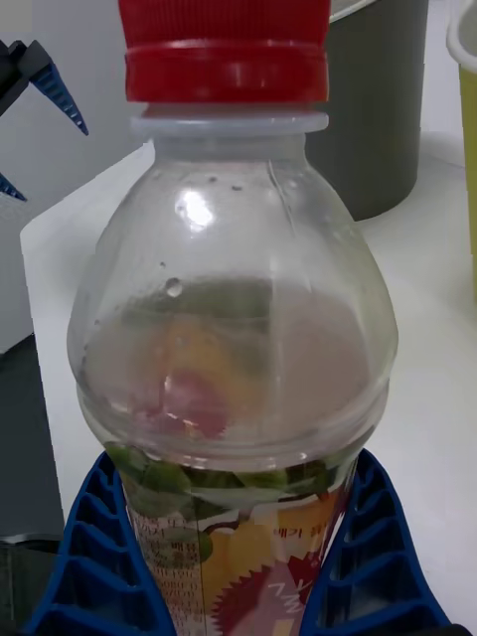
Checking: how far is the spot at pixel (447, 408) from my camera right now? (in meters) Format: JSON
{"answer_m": 0.310}
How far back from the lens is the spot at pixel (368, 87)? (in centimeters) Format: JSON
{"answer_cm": 36.1}
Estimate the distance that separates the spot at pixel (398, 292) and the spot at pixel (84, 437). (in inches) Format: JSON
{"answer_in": 14.4}
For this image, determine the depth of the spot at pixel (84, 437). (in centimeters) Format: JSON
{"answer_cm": 42.3}
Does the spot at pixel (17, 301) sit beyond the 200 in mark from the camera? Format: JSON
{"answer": false}
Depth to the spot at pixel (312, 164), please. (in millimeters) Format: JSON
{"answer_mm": 440}
